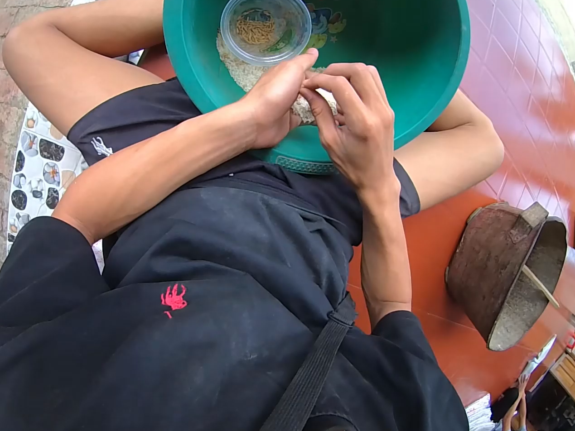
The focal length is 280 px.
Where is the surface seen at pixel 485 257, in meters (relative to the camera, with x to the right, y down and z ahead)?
(0.442, 0.081, 0.496)

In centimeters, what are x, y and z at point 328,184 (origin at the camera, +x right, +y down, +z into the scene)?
(5.3, -3.9, 35.3)

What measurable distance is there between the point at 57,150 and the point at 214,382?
62.3 centimetres

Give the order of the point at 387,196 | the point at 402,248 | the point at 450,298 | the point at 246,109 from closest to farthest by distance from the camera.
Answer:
the point at 246,109
the point at 387,196
the point at 402,248
the point at 450,298

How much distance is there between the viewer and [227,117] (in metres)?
0.24

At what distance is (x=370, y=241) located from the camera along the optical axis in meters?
0.34

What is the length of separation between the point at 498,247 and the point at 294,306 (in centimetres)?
48.8

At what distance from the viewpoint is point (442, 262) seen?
61.0 cm

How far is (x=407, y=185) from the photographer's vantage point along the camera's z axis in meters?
0.38

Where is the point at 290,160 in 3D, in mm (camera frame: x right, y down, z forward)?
(4, -65, 321)

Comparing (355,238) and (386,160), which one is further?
(355,238)

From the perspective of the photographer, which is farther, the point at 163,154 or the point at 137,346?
the point at 163,154

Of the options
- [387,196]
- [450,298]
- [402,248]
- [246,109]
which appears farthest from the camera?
[450,298]

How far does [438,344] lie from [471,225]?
465mm

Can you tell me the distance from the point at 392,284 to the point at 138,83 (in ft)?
1.41

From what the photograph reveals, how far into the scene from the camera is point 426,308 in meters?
0.66

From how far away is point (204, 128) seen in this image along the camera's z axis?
241mm

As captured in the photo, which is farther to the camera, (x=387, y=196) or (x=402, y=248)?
(x=402, y=248)

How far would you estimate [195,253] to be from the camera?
0.25 m

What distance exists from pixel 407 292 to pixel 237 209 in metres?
0.28

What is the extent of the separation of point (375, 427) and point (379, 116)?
10.23 inches

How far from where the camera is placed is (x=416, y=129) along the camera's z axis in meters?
0.33

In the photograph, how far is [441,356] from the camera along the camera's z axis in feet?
2.69
